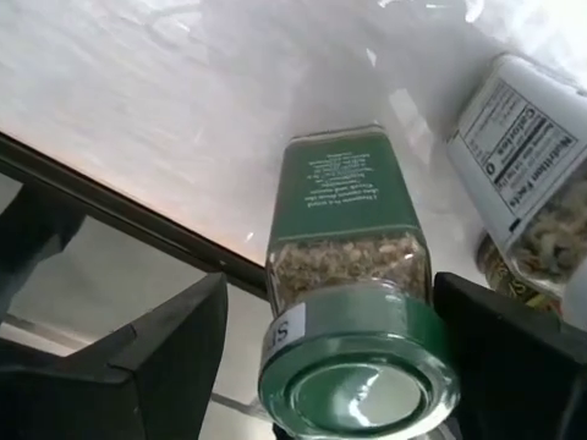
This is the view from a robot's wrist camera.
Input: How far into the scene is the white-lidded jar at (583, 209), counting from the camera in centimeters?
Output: About 8.4 centimeters
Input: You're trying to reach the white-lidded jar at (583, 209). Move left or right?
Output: Right
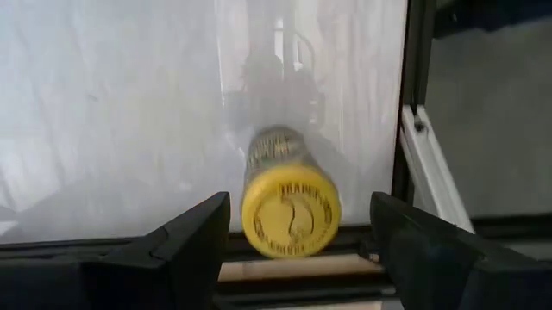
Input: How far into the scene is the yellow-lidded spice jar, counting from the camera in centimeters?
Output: About 12.9 centimeters
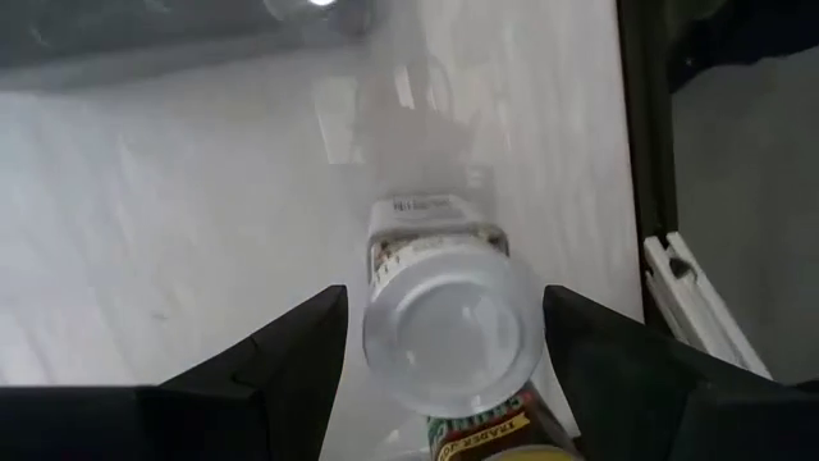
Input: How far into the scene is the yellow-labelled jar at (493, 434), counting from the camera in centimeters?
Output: About 13.0 centimeters
